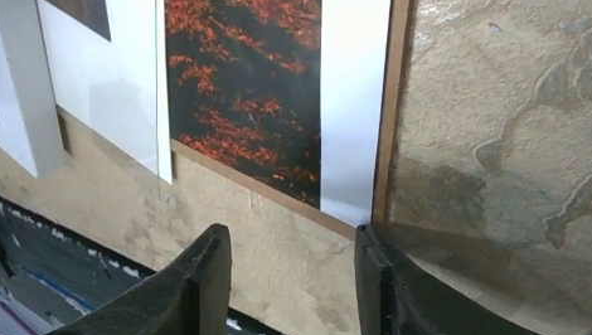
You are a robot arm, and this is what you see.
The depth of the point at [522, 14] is 9.7 cm.
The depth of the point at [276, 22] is 13.0 cm.
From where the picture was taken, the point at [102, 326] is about 7.9 cm away.
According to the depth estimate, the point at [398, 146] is 13.0 cm from the camera.
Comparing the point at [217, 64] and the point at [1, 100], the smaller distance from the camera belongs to the point at [217, 64].
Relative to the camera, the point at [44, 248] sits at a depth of 35.5 cm.
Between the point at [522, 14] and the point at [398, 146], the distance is 4.3 cm.
